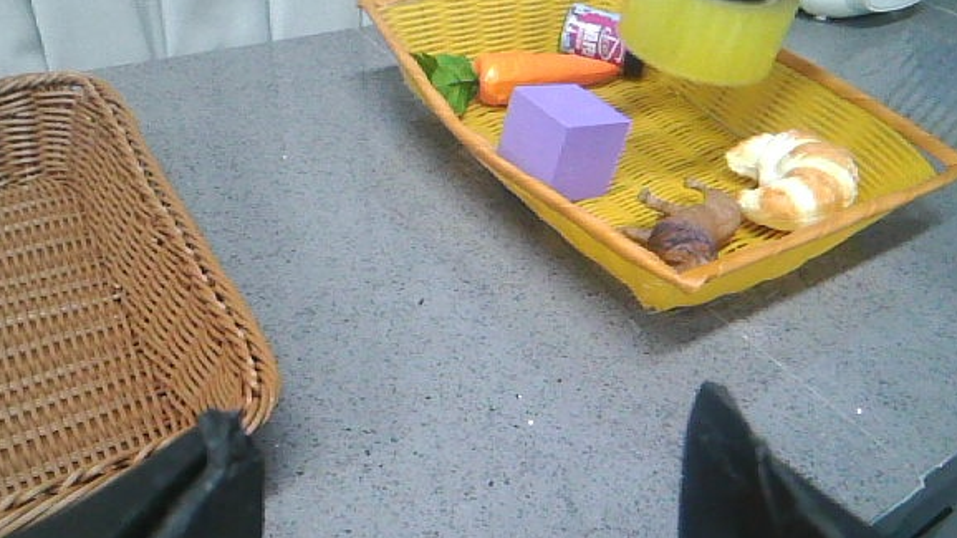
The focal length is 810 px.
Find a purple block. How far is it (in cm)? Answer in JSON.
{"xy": [565, 136], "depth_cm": 51.9}
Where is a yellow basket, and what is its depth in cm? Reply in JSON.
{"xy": [686, 123], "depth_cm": 68.1}
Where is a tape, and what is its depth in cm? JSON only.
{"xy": [697, 37], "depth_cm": 49.8}
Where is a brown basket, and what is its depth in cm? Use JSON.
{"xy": [110, 330], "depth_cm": 42.9}
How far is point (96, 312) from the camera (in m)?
0.43
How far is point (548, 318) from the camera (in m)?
0.48
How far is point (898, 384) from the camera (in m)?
0.47
